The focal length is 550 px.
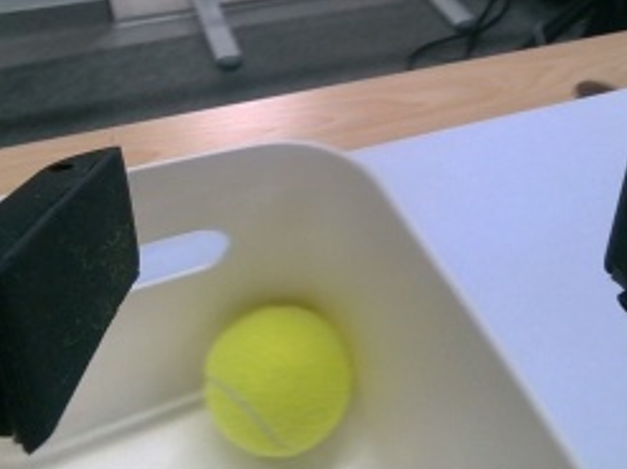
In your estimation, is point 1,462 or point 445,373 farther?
point 1,462

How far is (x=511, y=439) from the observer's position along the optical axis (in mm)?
152

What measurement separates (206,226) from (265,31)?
1.613 meters

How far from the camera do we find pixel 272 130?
0.443 meters

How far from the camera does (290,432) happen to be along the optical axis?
23.7 cm

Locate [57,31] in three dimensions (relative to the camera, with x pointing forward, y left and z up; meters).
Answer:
(1.598, 0.737, 0.585)

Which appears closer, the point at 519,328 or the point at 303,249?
the point at 303,249

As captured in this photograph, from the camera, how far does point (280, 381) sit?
0.236m

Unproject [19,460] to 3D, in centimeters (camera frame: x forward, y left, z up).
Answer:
(26.4, 13.7, -10.6)

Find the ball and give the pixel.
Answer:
(277, 381)

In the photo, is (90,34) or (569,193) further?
(90,34)

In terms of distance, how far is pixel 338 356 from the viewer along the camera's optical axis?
0.250 m

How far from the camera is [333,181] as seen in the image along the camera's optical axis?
20.0 centimetres

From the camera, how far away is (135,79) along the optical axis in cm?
150.3

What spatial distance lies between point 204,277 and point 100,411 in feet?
0.311

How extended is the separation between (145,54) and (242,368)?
1.519m

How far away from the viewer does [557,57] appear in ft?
1.776

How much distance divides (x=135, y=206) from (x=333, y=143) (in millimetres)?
265
